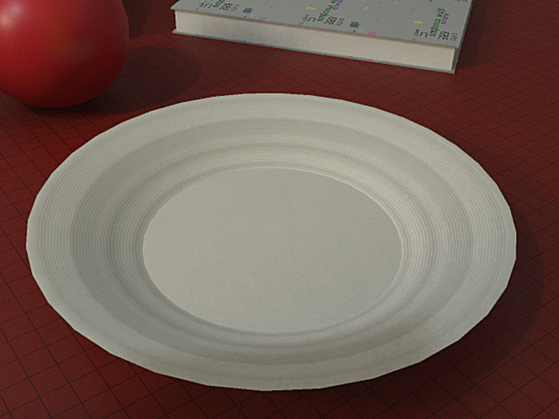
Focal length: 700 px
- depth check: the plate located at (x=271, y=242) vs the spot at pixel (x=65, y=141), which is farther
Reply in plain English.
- The spot at pixel (x=65, y=141) is deeper.
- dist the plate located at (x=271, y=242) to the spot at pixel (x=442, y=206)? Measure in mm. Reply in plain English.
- Roughly 67 millimetres in a straight line.
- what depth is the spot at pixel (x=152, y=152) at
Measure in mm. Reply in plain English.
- 292 millimetres or so.
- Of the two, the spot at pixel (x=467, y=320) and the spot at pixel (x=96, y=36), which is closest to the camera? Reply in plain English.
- The spot at pixel (x=467, y=320).
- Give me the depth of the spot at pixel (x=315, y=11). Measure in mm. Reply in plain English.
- Close to 418 millimetres.
